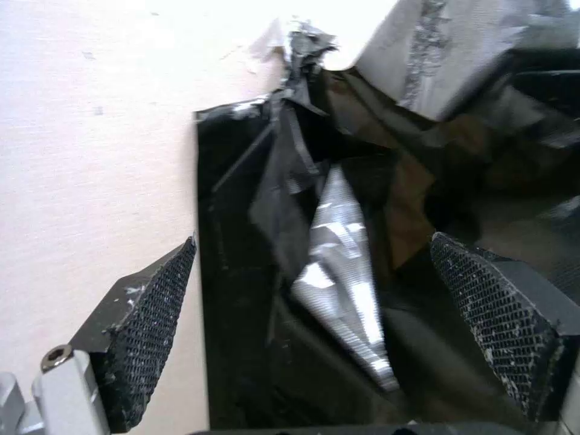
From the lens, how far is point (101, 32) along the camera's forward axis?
27.5 cm

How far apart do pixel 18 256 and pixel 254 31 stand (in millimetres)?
292

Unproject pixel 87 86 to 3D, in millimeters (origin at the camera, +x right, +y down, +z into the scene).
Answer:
(-191, -96, 276)

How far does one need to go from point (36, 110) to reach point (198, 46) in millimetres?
154

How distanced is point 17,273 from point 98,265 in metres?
0.06

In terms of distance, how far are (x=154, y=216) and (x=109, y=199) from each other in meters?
0.04

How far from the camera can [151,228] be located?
0.32 m

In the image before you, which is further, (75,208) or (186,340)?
(186,340)

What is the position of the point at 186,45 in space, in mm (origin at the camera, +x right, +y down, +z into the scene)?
(-110, -140, 311)

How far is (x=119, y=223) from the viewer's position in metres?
0.30

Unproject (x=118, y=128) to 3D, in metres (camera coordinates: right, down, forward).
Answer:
(-0.172, -0.069, 0.293)

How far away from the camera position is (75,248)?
28.8 cm

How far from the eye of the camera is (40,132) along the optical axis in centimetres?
26.4

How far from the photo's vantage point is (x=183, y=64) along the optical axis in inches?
12.31

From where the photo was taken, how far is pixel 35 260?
275 mm

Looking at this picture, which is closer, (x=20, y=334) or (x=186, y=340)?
(x=20, y=334)

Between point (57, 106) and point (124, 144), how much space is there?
0.06 meters

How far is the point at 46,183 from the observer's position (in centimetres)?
27.1

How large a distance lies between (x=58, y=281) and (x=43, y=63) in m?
0.15

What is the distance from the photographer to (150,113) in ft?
1.00
